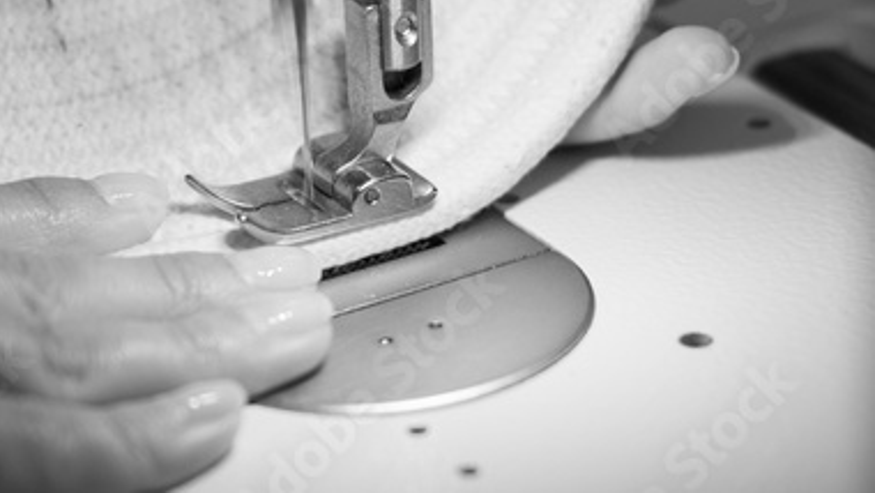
<question>I'd like to know the width of the presser foot at [323, 208]. [inches] Digits only.</question>
<answer>0.5</answer>
<question>Distance, the presser foot at [323, 208] to the sewing machine needle at [300, 8], in inches? Digits only.</question>
<answer>2.0</answer>
<question>How far does the sewing machine needle at [300, 8] lie from the point of view of this shot, in inches? Digits only.</question>
<answer>10.6</answer>
<question>Estimate the distance between the camera and the presser foot at [323, 208]. [inches] Digits only.</question>
<answer>12.4</answer>
